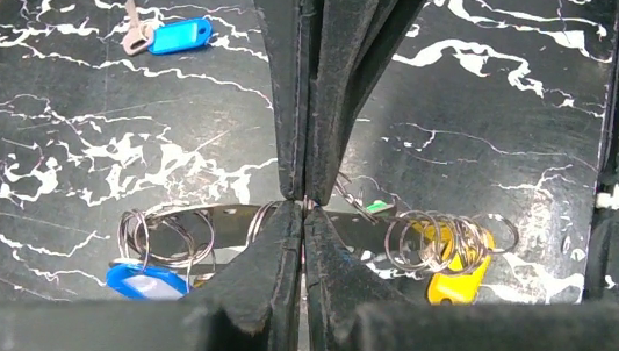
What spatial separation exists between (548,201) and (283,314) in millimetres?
234

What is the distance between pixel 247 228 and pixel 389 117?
0.107 m

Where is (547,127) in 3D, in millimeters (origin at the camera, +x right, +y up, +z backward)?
(137, 28, -287)

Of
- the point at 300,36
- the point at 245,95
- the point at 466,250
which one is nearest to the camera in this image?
the point at 300,36

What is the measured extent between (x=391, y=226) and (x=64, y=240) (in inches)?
7.65

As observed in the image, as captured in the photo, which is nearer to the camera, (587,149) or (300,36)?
(300,36)

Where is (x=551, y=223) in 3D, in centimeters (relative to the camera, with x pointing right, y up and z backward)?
(12.9, -2.6, -26.7)

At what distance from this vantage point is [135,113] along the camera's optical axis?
329 millimetres

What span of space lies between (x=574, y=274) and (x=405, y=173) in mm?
100

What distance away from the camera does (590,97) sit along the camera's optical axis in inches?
11.43

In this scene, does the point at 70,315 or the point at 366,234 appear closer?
the point at 70,315

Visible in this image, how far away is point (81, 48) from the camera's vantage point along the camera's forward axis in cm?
35.7

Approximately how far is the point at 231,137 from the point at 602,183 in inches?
8.43

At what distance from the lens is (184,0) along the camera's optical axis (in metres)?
0.360

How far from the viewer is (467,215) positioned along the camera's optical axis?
10.82 inches

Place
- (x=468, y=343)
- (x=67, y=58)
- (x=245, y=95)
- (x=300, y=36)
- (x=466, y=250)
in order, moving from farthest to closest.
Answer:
(x=67, y=58)
(x=245, y=95)
(x=466, y=250)
(x=300, y=36)
(x=468, y=343)

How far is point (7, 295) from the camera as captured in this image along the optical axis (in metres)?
0.294

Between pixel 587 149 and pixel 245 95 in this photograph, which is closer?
pixel 587 149

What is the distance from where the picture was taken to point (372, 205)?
0.932 ft

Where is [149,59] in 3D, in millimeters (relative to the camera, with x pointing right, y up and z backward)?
(-111, 80, -345)

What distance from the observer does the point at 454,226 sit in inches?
10.77

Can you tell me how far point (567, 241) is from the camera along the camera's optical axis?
262mm

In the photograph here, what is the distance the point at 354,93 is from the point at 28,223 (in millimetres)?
256
